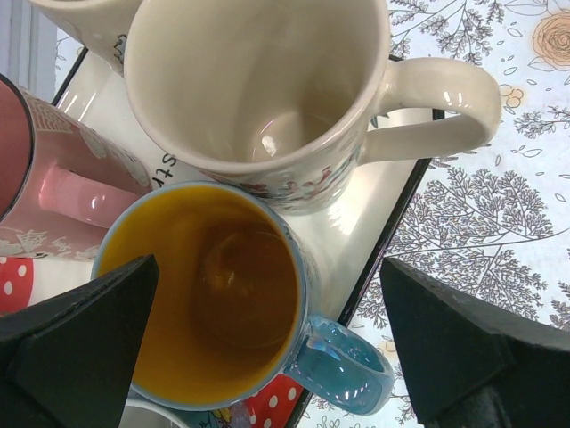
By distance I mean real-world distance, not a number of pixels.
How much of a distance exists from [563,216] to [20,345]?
27.7cm

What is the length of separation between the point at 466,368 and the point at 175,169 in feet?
0.77

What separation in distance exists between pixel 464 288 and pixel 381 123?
11.8 centimetres

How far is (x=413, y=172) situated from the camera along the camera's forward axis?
9.31 inches

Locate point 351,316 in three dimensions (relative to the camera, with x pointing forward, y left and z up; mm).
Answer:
(225, -39, -60)

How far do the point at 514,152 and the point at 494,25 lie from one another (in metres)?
0.09

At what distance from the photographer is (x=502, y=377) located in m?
0.07

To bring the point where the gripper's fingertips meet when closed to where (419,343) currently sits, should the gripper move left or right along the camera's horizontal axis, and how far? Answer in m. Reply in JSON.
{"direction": "right", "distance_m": 0.046}

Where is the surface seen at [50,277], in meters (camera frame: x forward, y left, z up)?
(0.273, 0.172, -0.047)

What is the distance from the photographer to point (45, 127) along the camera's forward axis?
0.17m

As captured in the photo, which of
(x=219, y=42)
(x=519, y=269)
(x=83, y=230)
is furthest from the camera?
(x=519, y=269)

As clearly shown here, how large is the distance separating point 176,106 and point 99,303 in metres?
0.09

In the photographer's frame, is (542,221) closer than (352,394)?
No

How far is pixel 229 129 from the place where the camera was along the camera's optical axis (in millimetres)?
205

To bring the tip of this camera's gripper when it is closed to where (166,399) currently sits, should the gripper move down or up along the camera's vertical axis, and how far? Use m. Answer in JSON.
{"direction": "down", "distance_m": 0.045}

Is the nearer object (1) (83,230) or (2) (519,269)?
(1) (83,230)

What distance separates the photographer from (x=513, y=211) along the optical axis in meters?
0.24

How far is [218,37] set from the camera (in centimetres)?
16.4

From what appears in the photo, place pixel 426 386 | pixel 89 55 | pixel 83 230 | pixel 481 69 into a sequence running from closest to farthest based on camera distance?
pixel 426 386, pixel 481 69, pixel 83 230, pixel 89 55

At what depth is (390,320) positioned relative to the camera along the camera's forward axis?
0.457ft

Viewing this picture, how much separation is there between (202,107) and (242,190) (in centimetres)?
4.9

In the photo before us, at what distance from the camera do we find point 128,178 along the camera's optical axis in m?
0.23

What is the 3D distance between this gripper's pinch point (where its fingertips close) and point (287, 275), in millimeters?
98

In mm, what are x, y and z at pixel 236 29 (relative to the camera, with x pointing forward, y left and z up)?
(166, 21, 80)

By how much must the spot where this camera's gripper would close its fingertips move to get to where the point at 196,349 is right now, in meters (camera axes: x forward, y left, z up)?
(0.049, 0.039, -0.050)

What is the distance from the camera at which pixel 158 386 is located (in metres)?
0.14

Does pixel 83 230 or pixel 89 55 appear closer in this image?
pixel 83 230
